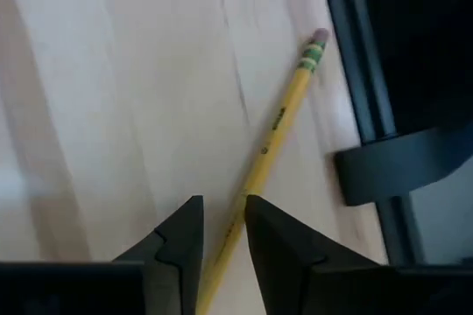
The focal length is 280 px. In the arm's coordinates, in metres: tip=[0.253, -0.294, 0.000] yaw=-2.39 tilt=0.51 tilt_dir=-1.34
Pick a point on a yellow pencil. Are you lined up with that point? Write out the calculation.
Yellow pencil: at (215, 268)
Going straight down, the gripper lands at: (220, 208)
Error right in the image ~ -0.003 m
Error up in the image ~ -0.023 m
Image right, in the arm's axes = (cos(yaw), sin(yaw)) = (cos(-2.39), sin(-2.39)) = (-0.731, -0.683)
Image up, in the arm's axes = (-sin(yaw), cos(yaw)) = (0.683, -0.731)
Move = error right * image right + error up * image up = -0.003 * (-0.731, -0.683) + (-0.023) * (0.683, -0.731) = (-0.014, 0.019) m
Target = tip + move = (0.253, -0.294) + (-0.014, 0.019) = (0.239, -0.275) m
Distance to move = sqrt((-0.014)**2 + 0.019**2) = 0.024 m
Lined up (within 0.02 m)? 0.024 >= 0.02, so no
